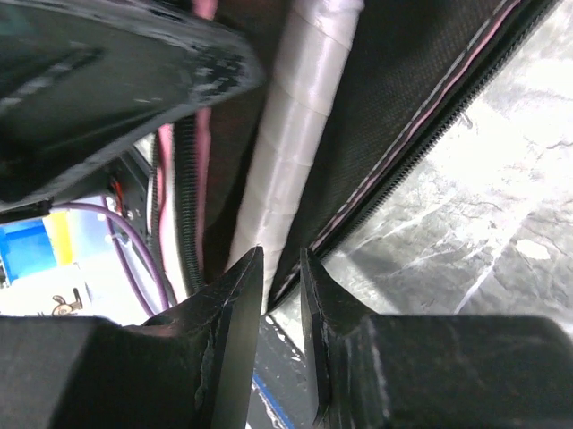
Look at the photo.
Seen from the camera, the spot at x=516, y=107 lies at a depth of 0.099 m.
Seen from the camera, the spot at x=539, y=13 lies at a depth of 0.090 m.
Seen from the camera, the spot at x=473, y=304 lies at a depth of 0.122 m.
